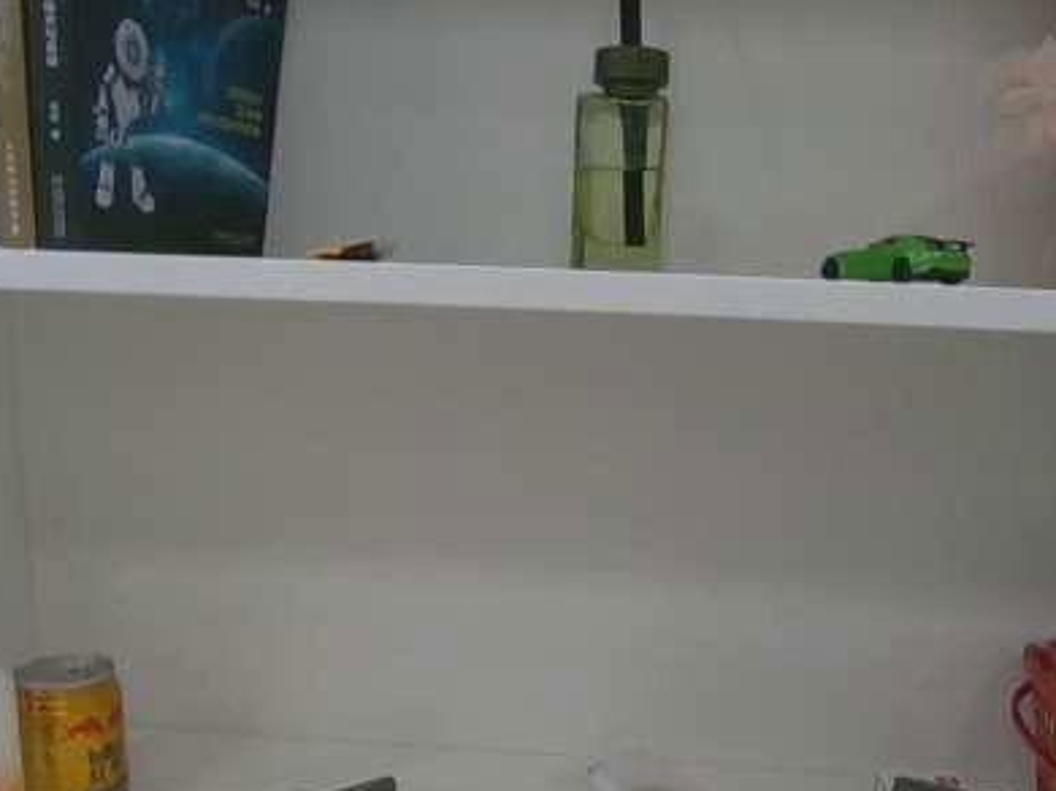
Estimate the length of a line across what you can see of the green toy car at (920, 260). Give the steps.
True span ≈ 7.8 cm
Edges: (824, 260), (973, 260)
Span in the image = 973 - 824 = 149 px
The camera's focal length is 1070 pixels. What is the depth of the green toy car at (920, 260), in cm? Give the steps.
Distance = focal length · true span / span in the image = 1070 · 7.8 / 149 = 56.0 cm
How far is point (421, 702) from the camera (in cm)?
79.1
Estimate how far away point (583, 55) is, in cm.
67.7
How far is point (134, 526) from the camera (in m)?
0.774
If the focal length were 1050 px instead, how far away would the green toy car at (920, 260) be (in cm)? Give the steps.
Distance = focal length · true span / span in the image = 1050 · 7.8 / 149 = 55.0 cm
